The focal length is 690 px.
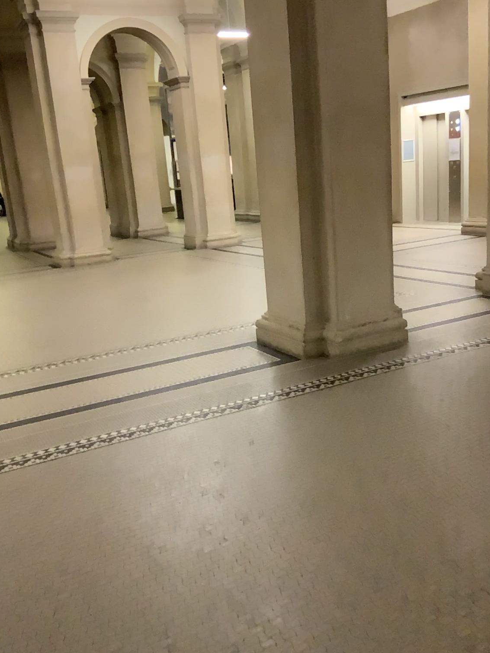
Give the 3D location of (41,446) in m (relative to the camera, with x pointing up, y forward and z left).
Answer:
(-0.71, 4.03, 1.19)

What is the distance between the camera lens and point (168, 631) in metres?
2.31

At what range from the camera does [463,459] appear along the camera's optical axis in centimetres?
339

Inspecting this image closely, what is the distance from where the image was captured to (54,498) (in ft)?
11.0

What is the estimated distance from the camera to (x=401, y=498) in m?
3.06

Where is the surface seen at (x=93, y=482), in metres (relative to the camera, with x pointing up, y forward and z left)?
(-0.80, 3.50, 0.77)

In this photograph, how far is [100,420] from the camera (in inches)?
173

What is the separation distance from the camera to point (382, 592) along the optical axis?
2414mm

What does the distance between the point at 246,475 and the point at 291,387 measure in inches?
54.0

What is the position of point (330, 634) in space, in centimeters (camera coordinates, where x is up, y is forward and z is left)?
(-101, 222, -28)

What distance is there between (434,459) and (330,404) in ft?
3.34

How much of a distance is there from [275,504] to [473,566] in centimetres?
92

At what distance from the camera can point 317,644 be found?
2182mm

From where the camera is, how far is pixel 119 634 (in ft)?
7.60

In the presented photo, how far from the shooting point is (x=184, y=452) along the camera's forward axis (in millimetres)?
3782
